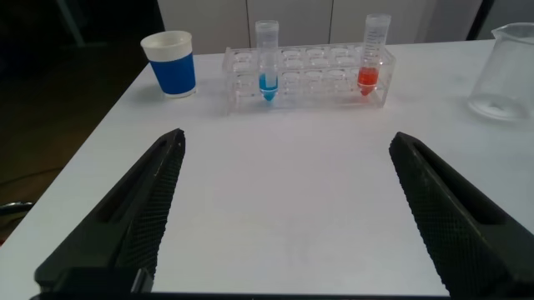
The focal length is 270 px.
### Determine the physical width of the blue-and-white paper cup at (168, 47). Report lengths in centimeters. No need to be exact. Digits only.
6

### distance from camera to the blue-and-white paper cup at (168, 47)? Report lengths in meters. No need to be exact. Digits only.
0.39

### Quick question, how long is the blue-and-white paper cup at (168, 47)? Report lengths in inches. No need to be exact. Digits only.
4

